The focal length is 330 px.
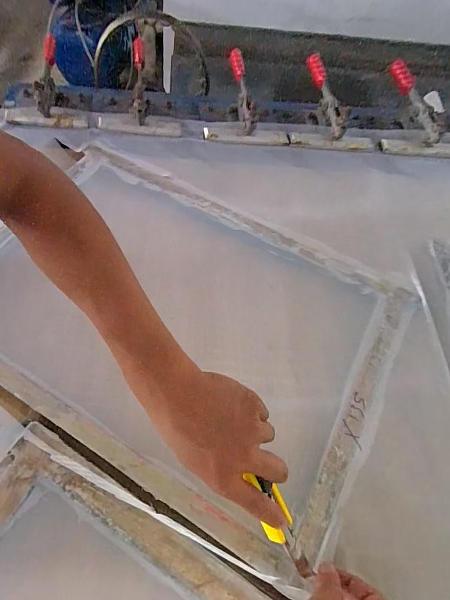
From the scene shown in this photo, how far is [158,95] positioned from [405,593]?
855 mm

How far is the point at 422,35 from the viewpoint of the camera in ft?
5.86

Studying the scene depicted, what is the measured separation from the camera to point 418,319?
0.50 metres

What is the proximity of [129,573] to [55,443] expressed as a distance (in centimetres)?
14.8

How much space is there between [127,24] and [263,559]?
90.2 centimetres

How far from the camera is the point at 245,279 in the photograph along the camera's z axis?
1.600 feet

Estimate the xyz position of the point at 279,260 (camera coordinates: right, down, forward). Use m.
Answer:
(0.074, -0.054, 0.515)

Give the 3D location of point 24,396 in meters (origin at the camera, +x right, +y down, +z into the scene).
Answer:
(-0.237, 0.114, 0.349)

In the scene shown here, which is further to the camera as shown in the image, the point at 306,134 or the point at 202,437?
the point at 306,134

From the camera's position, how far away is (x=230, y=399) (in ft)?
0.86

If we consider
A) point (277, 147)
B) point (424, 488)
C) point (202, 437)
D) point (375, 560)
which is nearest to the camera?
point (202, 437)

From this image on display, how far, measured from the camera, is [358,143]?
666mm

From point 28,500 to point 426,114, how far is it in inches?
34.63

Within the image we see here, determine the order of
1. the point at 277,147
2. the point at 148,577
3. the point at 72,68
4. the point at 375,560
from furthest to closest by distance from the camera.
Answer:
the point at 72,68 > the point at 277,147 > the point at 375,560 > the point at 148,577

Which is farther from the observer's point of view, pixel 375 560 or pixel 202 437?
pixel 375 560

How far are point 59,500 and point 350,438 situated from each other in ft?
1.06

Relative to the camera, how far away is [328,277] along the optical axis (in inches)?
20.08

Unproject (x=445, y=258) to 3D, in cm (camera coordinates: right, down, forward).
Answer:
(31.9, -5.6, 55.9)

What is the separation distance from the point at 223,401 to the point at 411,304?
36.4 centimetres

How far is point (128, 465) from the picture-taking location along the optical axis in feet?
1.09

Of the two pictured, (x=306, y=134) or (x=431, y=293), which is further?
(x=306, y=134)

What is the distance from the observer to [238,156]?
63.3 centimetres

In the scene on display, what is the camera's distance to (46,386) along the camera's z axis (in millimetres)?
361
